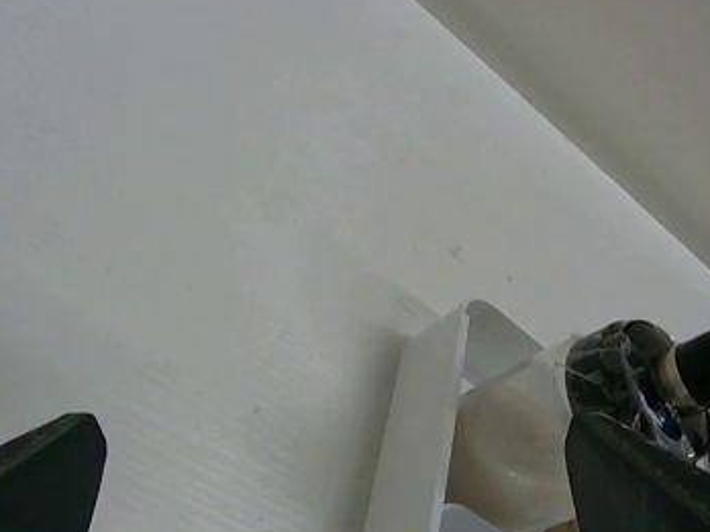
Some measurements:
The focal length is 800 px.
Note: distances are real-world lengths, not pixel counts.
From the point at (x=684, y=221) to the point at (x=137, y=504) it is 56.5 cm.
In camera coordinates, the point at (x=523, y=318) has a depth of 45.5 cm.
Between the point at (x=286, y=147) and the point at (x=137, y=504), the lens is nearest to the point at (x=137, y=504).
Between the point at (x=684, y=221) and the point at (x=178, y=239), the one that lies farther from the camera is the point at (x=684, y=221).
